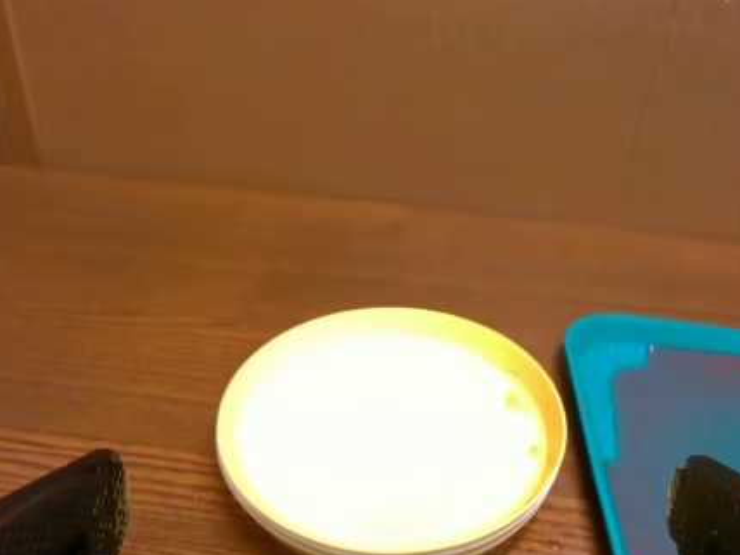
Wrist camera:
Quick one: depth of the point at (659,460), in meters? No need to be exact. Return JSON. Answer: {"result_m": 0.31}
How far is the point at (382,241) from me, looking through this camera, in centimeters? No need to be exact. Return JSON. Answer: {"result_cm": 54}
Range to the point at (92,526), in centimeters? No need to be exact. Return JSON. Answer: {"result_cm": 9}
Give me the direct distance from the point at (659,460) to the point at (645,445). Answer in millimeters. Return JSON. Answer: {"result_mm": 12}
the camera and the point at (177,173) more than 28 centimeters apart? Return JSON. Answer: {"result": true}
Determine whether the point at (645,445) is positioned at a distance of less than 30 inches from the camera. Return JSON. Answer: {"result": true}
